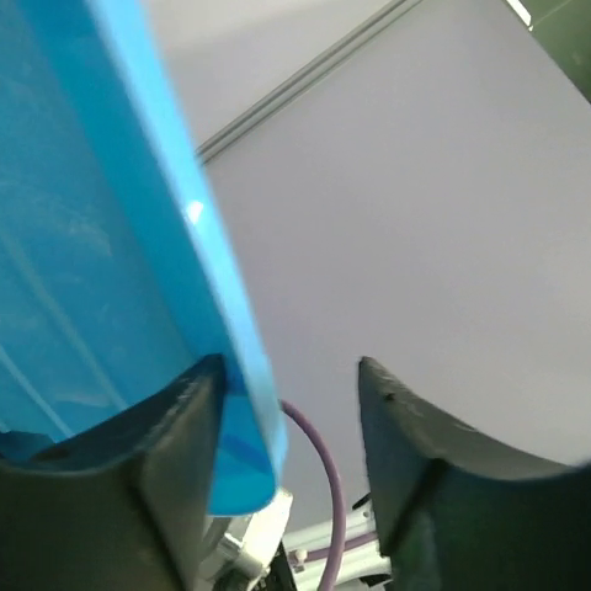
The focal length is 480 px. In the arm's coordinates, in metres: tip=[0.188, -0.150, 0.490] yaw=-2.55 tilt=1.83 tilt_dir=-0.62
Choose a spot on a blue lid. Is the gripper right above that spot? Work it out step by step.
Blue lid: at (76, 277)
Spot straight below the gripper: (264, 376)
Error right in the picture ≈ -0.058 m
Error up in the picture ≈ 0.009 m
Picture right, in the arm's axes = (cos(yaw), sin(yaw)) = (cos(-2.55), sin(-2.55)) = (-0.830, -0.558)
Picture up, in the arm's axes = (-sin(yaw), cos(yaw)) = (0.558, -0.830)
Move = error right * picture right + error up * picture up = -0.058 * (-0.830, -0.558) + 0.009 * (0.558, -0.830) = (0.053, 0.025) m
Target = tip + move = (0.188, -0.150) + (0.053, 0.025) = (0.241, -0.125) m
Length of the move = sqrt(0.053^2 + 0.025^2) = 0.059 m
Lined up (within 0.02 m)? 0.059 >= 0.02, so no
